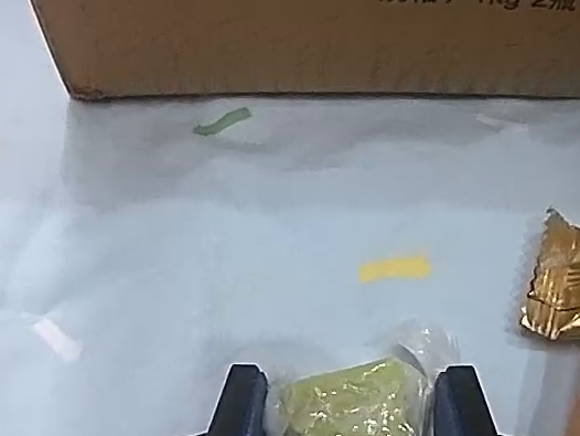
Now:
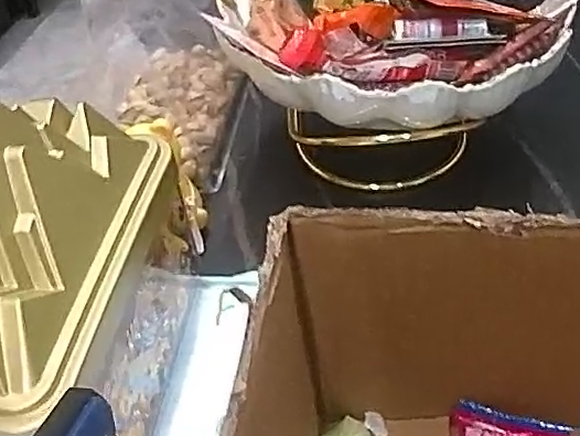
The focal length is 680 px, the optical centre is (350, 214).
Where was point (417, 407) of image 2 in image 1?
out of view
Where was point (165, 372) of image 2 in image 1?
out of view
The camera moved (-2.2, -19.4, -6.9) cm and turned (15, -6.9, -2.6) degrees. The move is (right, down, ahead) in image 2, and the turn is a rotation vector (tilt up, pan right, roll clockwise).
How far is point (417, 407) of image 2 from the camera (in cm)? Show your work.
Match in image 1: out of view, so can't triangulate
Estimated depth ≈ 33.7 cm
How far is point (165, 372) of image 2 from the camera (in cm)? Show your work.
Match in image 1: out of view, so can't triangulate
Estimated depth ≈ 38.2 cm
